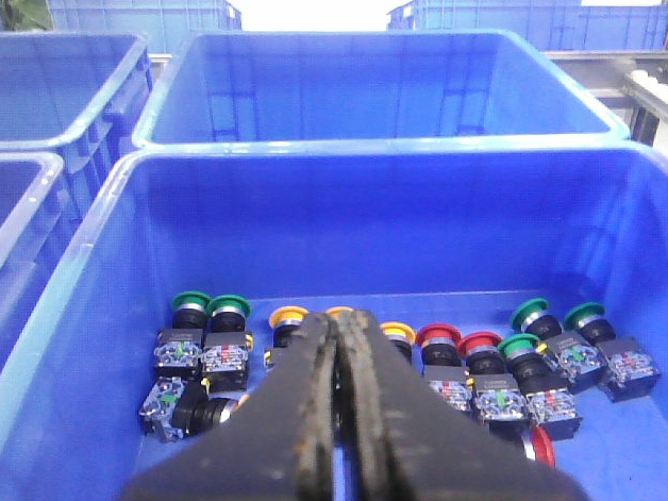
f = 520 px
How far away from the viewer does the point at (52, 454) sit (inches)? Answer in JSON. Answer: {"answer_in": 10.1}
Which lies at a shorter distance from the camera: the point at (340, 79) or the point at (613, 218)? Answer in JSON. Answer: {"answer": "point at (613, 218)"}
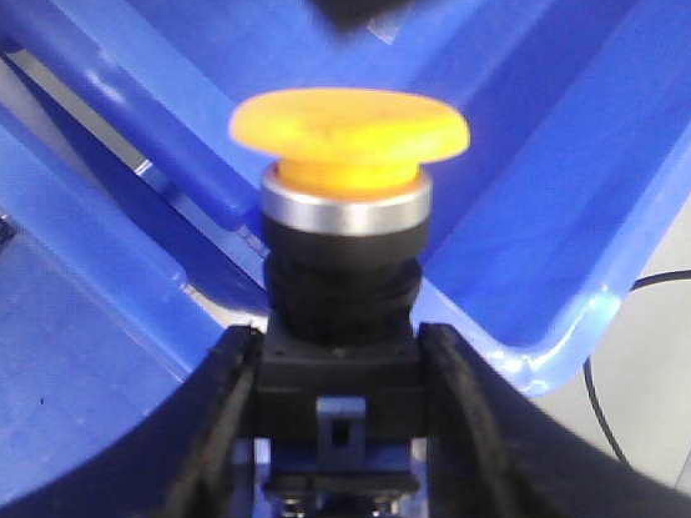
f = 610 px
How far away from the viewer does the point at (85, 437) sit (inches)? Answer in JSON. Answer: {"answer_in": 12.1}
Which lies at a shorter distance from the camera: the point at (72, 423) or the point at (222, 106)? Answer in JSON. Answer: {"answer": "point at (222, 106)"}
